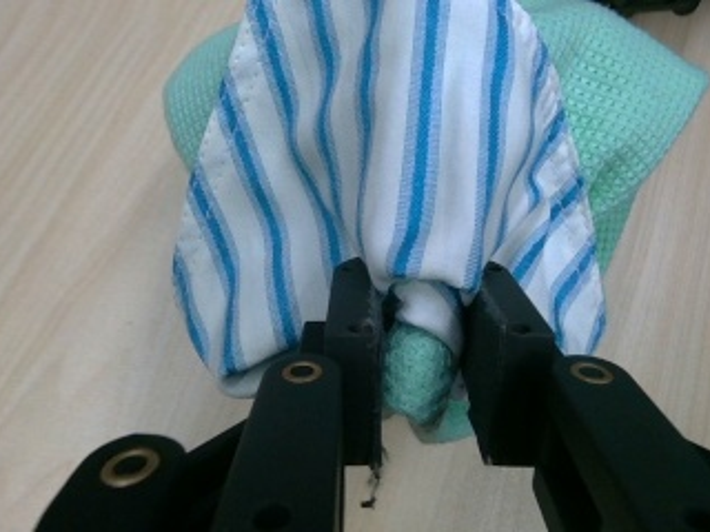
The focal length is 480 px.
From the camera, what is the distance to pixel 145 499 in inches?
2.12

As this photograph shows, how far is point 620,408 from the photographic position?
0.06 m

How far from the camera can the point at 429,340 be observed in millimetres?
90

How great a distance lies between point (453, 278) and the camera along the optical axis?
0.08 m

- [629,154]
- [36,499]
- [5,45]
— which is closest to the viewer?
[629,154]

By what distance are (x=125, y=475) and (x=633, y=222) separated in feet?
0.71

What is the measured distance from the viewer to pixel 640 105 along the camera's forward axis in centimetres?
10.1

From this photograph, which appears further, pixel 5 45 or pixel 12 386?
pixel 5 45

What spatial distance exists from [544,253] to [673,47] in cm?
21.8

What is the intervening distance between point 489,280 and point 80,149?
0.639 feet

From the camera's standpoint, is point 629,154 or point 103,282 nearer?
point 629,154

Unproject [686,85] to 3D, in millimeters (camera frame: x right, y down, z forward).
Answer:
(75, -41, 105)

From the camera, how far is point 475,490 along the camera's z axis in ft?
0.58

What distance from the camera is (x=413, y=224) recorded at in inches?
3.25

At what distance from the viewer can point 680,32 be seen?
0.789ft

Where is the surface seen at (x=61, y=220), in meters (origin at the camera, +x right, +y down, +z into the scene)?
(-0.120, -0.019, 0.201)

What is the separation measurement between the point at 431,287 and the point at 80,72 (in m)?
0.21

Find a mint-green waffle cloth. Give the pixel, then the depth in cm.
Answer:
[617, 114], 10.0 cm
